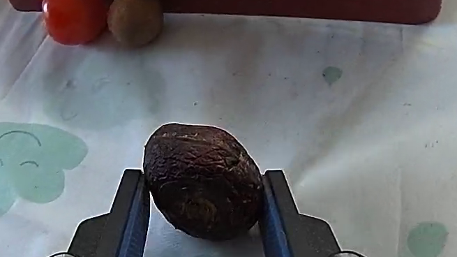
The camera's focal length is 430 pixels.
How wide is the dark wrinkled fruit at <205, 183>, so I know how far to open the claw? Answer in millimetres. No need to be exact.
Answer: 31 mm
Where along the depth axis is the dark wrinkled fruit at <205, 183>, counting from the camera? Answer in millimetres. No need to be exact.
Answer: 106 mm
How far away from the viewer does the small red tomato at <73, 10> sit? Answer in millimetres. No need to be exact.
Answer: 184 mm
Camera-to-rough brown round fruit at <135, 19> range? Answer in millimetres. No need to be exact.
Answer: 176 mm
